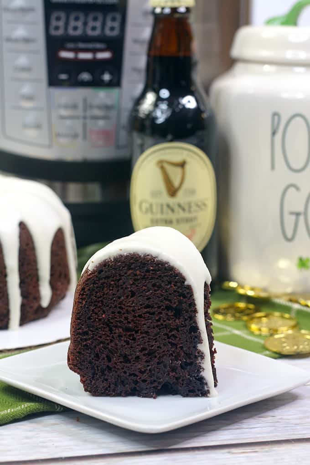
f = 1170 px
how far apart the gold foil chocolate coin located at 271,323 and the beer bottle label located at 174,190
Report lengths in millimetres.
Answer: Approx. 119 millimetres.
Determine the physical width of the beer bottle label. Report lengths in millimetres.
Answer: Approx. 67 millimetres.
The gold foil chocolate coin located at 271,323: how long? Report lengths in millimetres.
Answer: Approx. 34 millimetres.
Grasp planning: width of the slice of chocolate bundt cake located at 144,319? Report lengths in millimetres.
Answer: Approx. 78 millimetres.
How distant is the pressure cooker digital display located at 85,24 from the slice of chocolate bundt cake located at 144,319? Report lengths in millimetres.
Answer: Approx. 305 millimetres.
